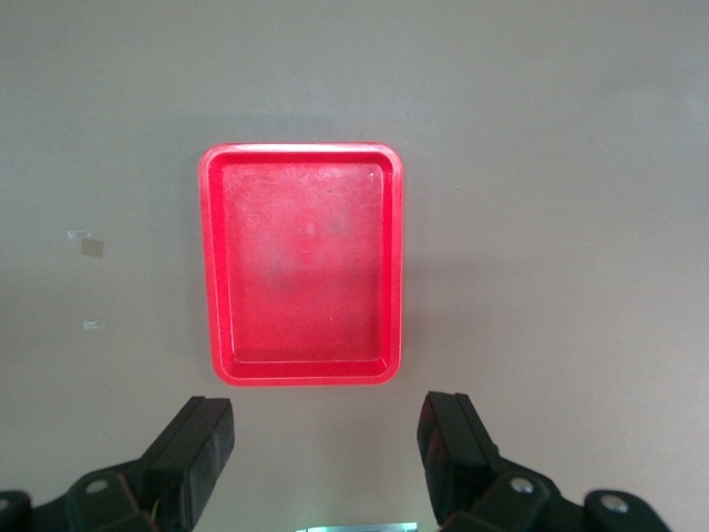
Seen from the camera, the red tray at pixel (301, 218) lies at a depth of 59.2 cm.
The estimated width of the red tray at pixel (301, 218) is 26.4 cm.
